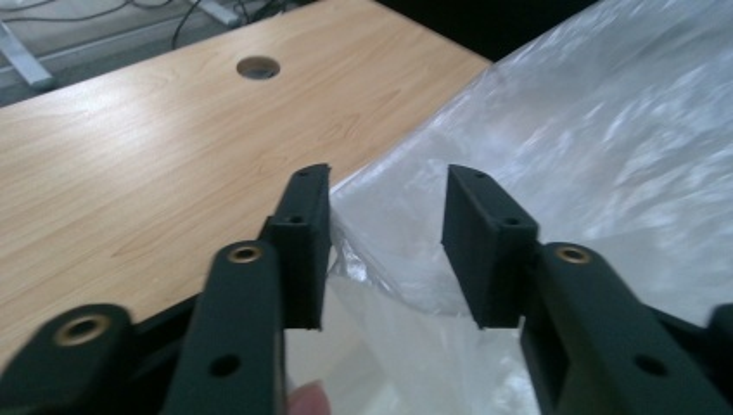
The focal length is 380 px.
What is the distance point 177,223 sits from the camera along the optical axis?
11.25 inches

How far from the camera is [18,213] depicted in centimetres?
27.4

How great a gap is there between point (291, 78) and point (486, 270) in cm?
39.0

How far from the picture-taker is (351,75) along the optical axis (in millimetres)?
440

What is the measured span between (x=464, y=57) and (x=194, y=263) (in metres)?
0.42

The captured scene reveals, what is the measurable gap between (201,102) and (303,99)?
10.3 cm

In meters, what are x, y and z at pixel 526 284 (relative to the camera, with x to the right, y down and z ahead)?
(0.035, 0.017, 0.080)

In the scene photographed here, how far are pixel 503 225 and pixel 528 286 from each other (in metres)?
0.01

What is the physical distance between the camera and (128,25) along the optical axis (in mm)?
1518

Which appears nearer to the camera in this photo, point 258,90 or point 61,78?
point 258,90

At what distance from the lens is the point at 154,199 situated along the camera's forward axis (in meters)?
0.30

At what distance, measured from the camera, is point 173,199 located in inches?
11.79

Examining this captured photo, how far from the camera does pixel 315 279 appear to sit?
84 millimetres

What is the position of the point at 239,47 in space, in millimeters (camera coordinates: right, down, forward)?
(-150, -191, 448)

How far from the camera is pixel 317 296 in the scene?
0.09 m

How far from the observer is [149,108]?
36.2 cm

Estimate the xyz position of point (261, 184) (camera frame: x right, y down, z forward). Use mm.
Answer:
(-88, -19, 321)

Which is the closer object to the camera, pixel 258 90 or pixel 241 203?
pixel 241 203

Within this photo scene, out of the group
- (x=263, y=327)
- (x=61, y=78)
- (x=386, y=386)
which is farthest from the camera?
(x=61, y=78)

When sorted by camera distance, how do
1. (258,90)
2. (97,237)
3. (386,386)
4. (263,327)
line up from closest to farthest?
(263,327) → (386,386) → (97,237) → (258,90)

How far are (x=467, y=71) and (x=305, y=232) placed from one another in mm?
459

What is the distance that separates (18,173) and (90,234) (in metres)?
0.09

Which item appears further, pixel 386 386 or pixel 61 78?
pixel 61 78
